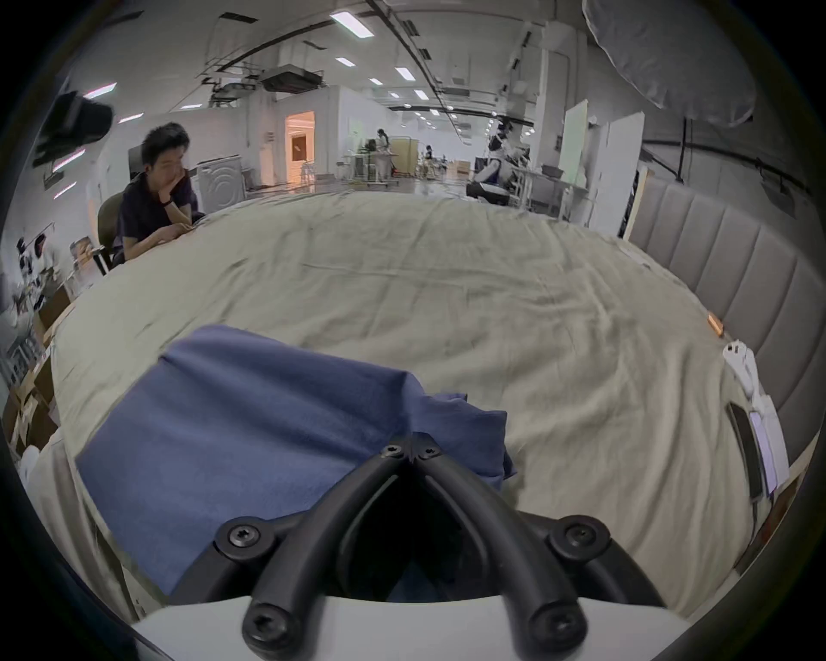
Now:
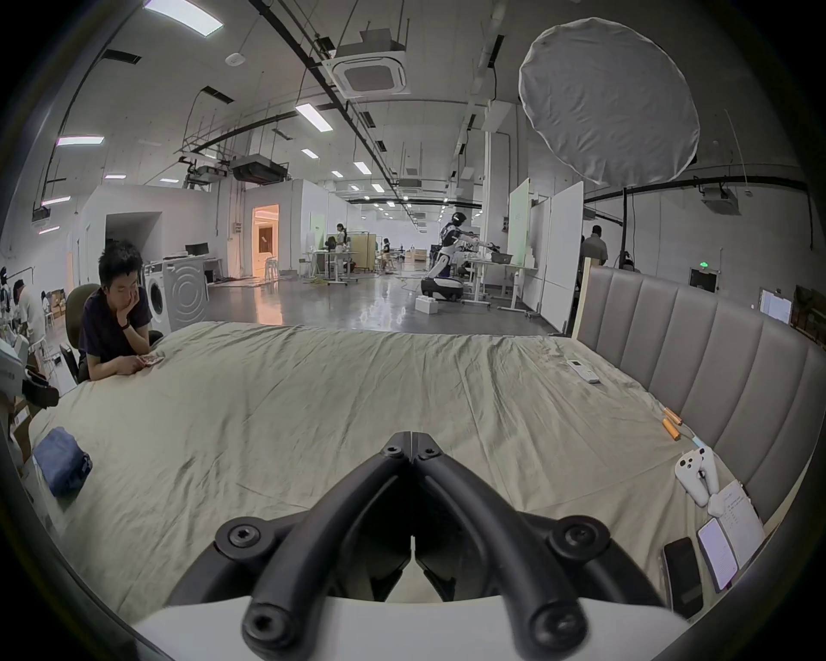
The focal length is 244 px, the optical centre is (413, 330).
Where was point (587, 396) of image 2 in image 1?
[641, 272]
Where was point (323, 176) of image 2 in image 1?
[361, 83]
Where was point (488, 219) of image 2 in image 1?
[540, 137]
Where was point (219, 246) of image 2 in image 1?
[251, 157]
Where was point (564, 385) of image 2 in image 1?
[619, 259]
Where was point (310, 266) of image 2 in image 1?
[348, 169]
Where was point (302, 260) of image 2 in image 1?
[339, 163]
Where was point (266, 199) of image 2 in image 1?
[299, 107]
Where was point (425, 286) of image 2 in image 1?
[470, 190]
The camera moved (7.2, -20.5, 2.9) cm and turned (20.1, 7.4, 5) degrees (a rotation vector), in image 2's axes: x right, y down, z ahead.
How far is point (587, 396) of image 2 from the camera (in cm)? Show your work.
In image 1: (641, 272)
Lens distortion: too large to triangulate
Estimated depth ≈ 53.7 cm
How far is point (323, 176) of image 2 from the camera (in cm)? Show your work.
In image 1: (361, 83)
Lens distortion: too large to triangulate
Estimated depth ≈ 632.6 cm
